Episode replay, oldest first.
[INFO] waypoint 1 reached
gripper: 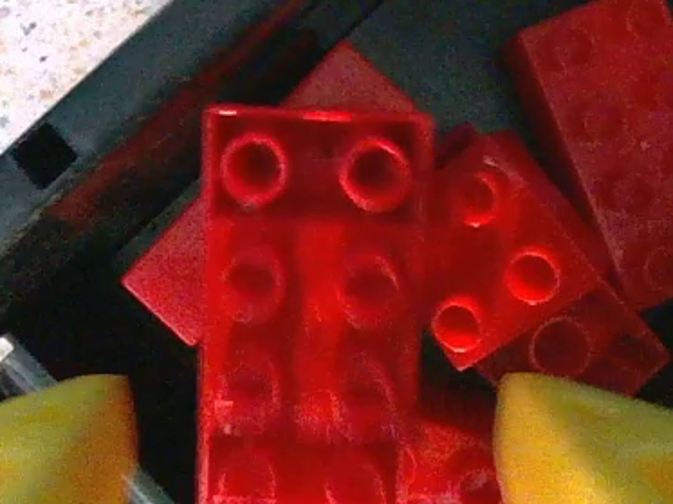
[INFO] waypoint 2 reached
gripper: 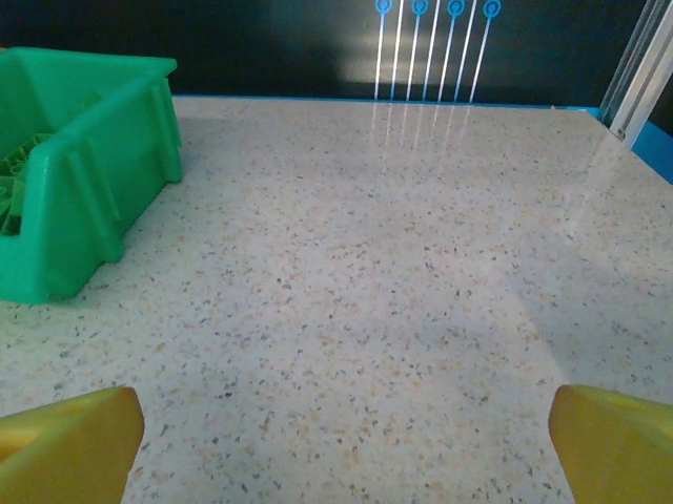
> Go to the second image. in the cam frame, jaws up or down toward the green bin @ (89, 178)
It's up.
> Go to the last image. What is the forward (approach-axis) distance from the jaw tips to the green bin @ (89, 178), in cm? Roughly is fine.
Approx. 13 cm.
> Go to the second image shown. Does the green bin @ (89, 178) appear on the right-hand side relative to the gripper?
No
